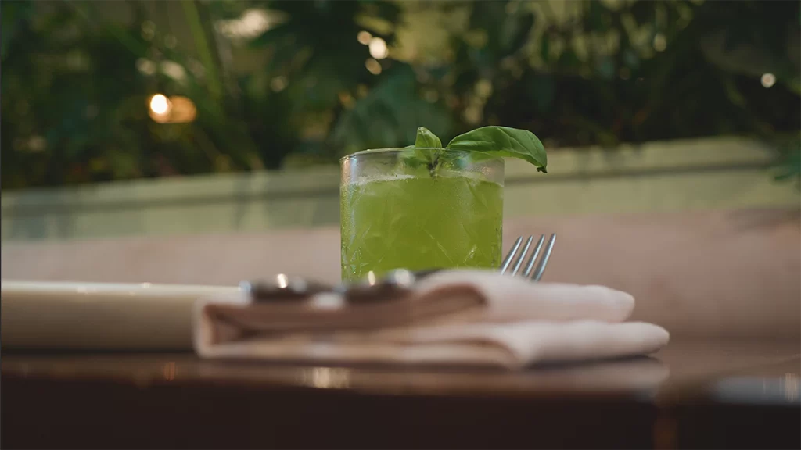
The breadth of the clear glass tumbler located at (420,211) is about 0.087 m.
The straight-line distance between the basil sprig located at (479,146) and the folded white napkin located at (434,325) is 0.153 m.
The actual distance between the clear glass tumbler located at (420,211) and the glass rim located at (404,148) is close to 0.039 m.
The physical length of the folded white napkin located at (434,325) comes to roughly 0.182 m.
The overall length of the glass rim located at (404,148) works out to 0.085 m.
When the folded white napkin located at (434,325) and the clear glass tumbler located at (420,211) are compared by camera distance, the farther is the clear glass tumbler.
